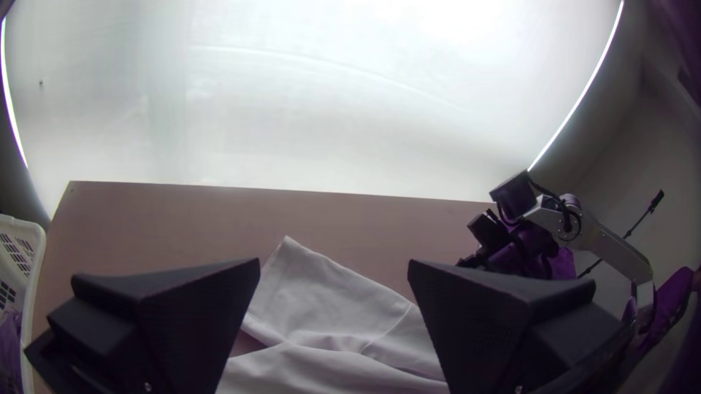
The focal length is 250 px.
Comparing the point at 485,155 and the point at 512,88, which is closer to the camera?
the point at 512,88

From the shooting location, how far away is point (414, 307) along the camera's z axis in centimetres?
36.4

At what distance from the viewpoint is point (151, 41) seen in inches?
11.55

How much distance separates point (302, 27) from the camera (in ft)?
1.235

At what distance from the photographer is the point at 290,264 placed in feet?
1.222

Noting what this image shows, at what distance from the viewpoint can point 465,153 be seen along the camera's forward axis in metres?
0.716

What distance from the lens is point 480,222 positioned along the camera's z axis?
309 millimetres

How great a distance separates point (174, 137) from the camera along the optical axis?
1.479ft

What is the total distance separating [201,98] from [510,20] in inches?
30.40

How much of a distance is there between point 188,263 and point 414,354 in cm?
36.7

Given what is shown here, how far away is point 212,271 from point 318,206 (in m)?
0.406

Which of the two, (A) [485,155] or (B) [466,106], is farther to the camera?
(A) [485,155]

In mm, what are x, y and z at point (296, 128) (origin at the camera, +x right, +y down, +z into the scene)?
(-80, -159, 530)

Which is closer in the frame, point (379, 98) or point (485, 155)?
point (379, 98)

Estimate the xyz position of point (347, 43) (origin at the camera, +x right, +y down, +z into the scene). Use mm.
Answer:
(29, -308, 420)

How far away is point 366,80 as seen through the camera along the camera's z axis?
490 mm

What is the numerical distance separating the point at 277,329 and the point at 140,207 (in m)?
0.308
